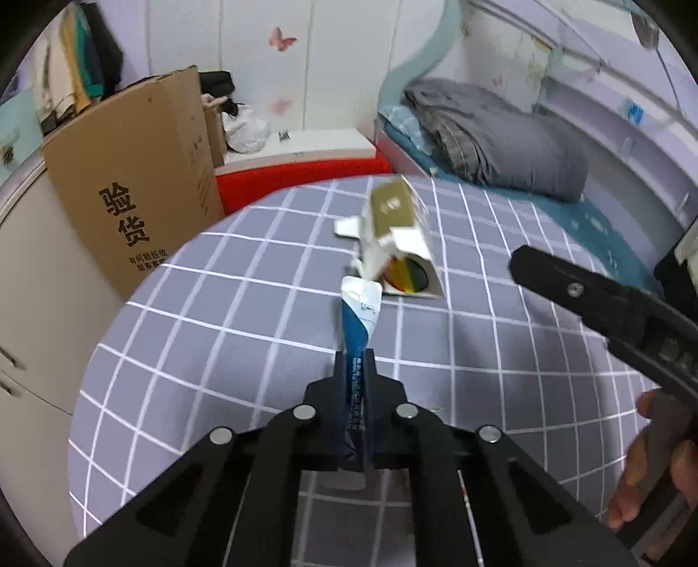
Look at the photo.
Operator: The bed at column 501, row 131 and the opened carton at column 394, row 231: which is further from the camera?
Robot: bed
Operator: Does pixel column 538, row 427 appear deeper in the image than pixel column 353, row 138? (yes/no)
Robot: no
Operator: what is distance of the round checked table at column 227, row 331 to the camera
Answer in cm.
Robot: 14.5
Operator: Roughly how far is the opened carton at column 394, row 231 from the round checked table at column 227, row 331 in the actual scene, in cm?
Robot: 11.3
Operator: Pick the nearer of pixel column 198, row 143 and pixel column 465, row 294.
Robot: pixel column 465, row 294
Operator: Straight-line distance, pixel column 465, row 294 to pixel column 353, row 138, in cm?
Robot: 118.6
Operator: The bed at column 501, row 131 from pixel column 457, row 350, distance, in cm?
Robot: 100.3
Operator: how far away is pixel column 556, row 384 from the camera in this shot
Answer in cm.
Robot: 13.8
